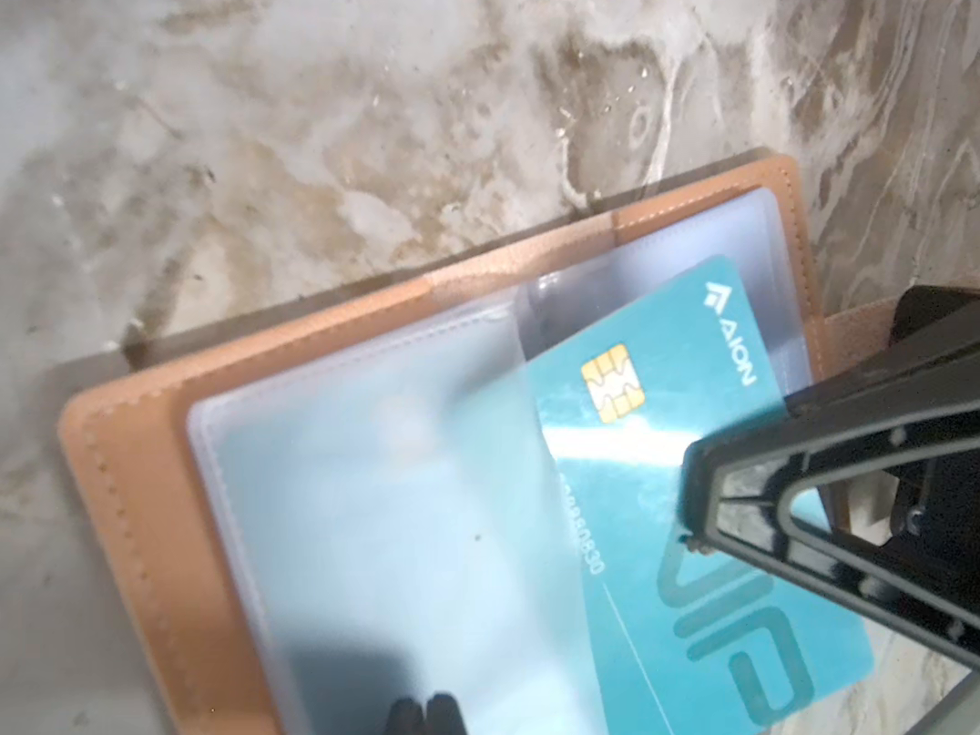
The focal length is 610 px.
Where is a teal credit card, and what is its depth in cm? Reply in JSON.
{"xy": [721, 646], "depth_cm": 11.7}
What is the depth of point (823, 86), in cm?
15.8
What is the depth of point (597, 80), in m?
0.124
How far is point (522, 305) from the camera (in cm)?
11.5
